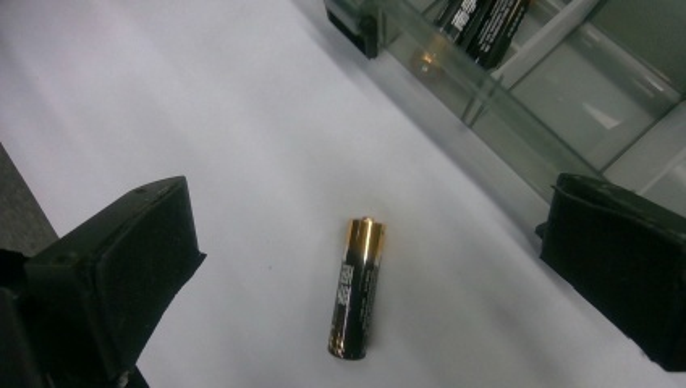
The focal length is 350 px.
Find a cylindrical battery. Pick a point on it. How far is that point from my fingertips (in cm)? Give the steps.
Where the fingertips would meet: pixel (370, 214), depth ≈ 11.2 cm
Cylindrical battery: pixel (351, 320), depth ≈ 12.2 cm
Ahead = object depth - fingertip depth = 12.2 - 11.2 = 1.0 cm
Right of the fingertips ≈ -0.6 cm
Down from the fingertips ≈ 3.8 cm
Distance = sqrt(ahead^2 + right^2 + down^2) = sqrt(1.0^2 + (-0.6)^2 + 3.8^2) = 4.0 cm
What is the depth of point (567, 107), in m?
0.135
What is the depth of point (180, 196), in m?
0.082
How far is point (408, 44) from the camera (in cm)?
12.2
